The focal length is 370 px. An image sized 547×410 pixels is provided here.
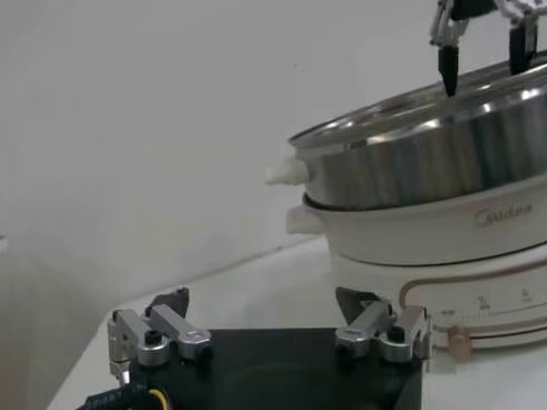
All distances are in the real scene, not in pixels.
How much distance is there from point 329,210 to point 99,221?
0.523 m

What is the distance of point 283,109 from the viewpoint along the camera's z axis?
2.300 feet

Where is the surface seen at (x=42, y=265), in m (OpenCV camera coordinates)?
(-0.472, 0.124, 0.708)

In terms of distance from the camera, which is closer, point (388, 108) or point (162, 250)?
point (388, 108)

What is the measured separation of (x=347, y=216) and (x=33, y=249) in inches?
25.90

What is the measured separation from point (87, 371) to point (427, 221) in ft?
1.649

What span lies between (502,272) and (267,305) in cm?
31.8

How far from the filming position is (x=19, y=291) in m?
0.712

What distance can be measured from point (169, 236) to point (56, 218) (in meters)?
0.228

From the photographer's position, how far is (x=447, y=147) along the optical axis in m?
0.285

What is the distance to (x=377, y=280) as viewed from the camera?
0.357 metres

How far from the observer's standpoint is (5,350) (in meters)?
0.731

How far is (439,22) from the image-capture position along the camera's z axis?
0.464 meters

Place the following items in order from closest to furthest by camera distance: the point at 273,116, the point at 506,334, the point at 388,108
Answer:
the point at 506,334 → the point at 388,108 → the point at 273,116

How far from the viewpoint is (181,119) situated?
0.683 m

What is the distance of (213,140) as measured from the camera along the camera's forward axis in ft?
2.292

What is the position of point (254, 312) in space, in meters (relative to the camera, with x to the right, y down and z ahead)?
(-0.029, 0.157, 0.534)

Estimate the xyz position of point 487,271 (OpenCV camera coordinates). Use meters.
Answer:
(0.169, 0.053, 0.306)

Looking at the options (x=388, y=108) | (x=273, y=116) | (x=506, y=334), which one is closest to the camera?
(x=506, y=334)

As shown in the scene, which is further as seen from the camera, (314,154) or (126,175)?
(126,175)

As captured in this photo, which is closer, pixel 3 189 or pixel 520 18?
pixel 520 18

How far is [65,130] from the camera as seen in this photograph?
2.171 ft

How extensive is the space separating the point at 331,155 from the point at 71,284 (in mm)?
640
